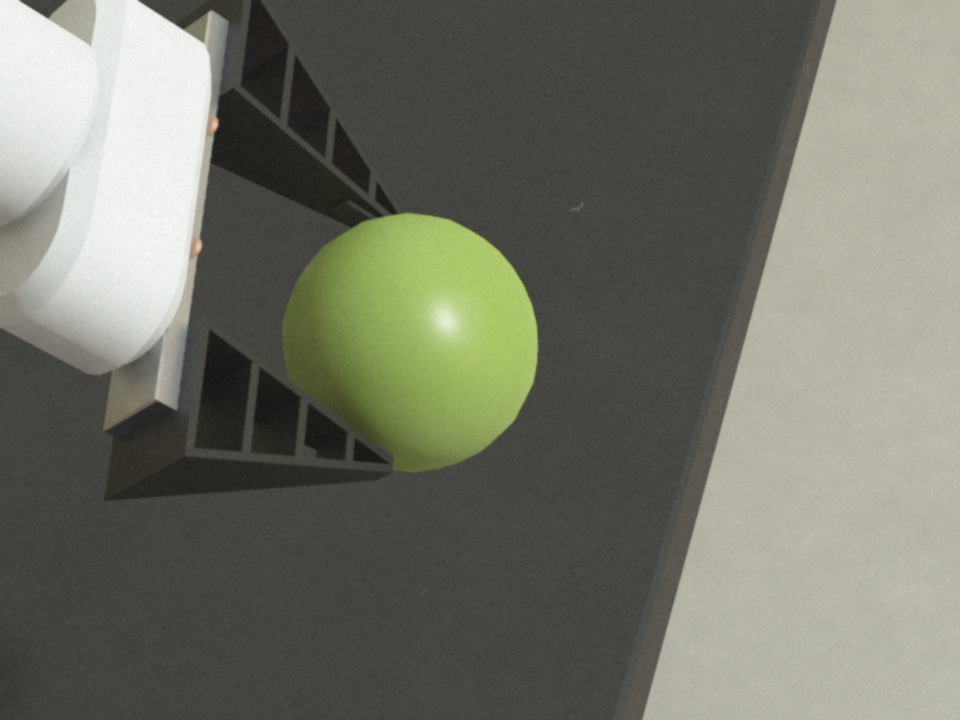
- Euclidean distance the spot at pixel (x=107, y=122) to the spot at pixel (x=917, y=333) (mm): 1288
- the spot at pixel (x=232, y=329) ↔ the spot at pixel (x=259, y=404) distance (mm): 309
- depth order the spot at pixel (x=917, y=333) vs the spot at pixel (x=232, y=329) - farther: spot at pixel (x=917, y=333)
